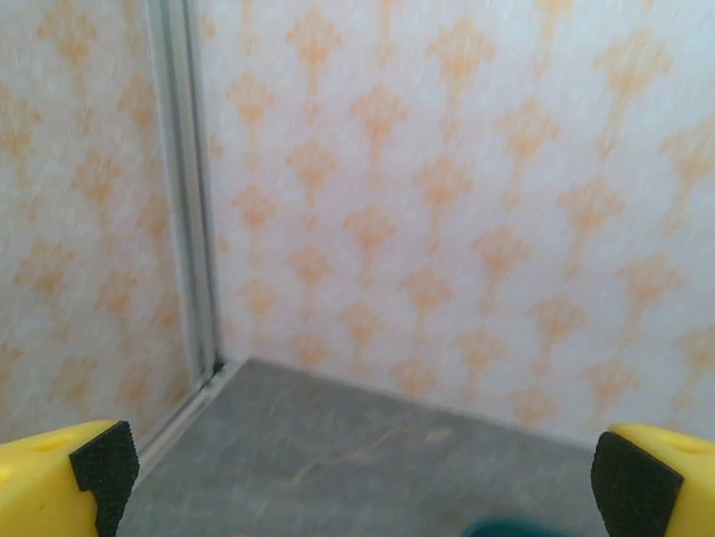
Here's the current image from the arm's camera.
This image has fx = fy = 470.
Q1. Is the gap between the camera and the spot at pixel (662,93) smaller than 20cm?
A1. no

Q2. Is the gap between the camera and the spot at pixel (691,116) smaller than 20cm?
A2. no

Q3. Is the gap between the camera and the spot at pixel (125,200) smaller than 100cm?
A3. yes

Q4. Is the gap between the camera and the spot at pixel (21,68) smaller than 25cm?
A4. no

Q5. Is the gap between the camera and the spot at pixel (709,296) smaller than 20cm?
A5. no

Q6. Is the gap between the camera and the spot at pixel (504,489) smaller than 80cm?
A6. yes

